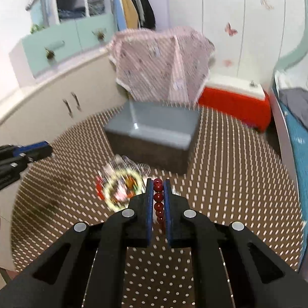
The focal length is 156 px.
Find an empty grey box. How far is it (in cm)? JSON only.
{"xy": [155, 134], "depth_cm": 31.6}
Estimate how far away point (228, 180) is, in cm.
22.9
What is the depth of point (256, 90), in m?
1.100
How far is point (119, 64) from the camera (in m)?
0.950
